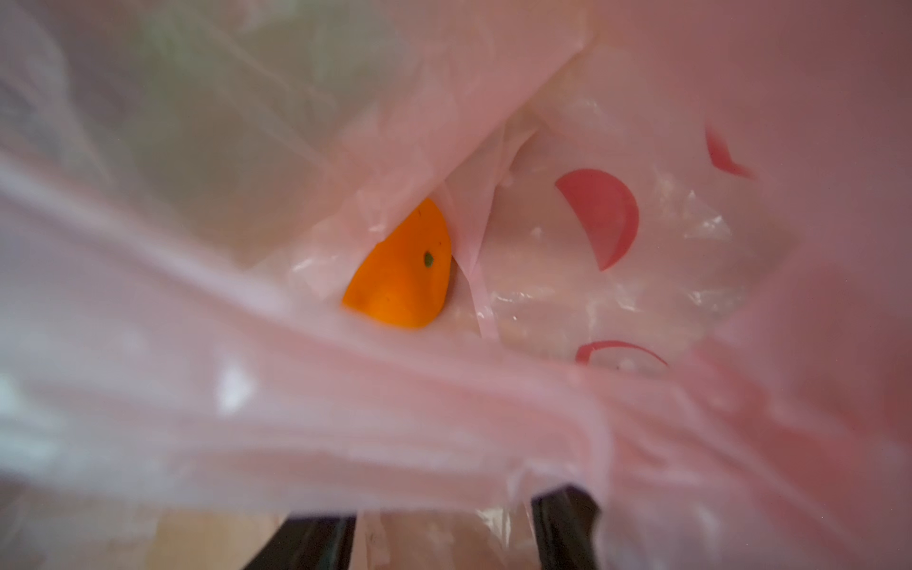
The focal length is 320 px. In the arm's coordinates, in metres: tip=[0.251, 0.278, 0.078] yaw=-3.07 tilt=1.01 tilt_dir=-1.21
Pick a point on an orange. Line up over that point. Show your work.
Orange: pixel (400, 276)
Spot straight below the gripper: (499, 456)
Gap right in the picture: about -0.031 m
Gap up in the picture: about 0.072 m
Picture right, in the arm's axes = (cos(yaw), sin(yaw)) = (cos(-3.07), sin(-3.07)) = (-0.997, -0.072)
Picture up, in the arm's axes = (-sin(yaw), cos(yaw)) = (0.072, -0.997)
Move = gap right * picture right + gap up * picture up = -0.031 * (-0.997, -0.072) + 0.072 * (0.072, -0.997) = (0.036, -0.070) m
Goal = tip + move = (0.251, 0.278) + (0.036, -0.070) = (0.287, 0.208) m
Length of the move = sqrt(0.036^2 + (-0.070)^2) = 0.079 m
Lined up before moving (within 0.02 m)? 0.079 >= 0.02, so no
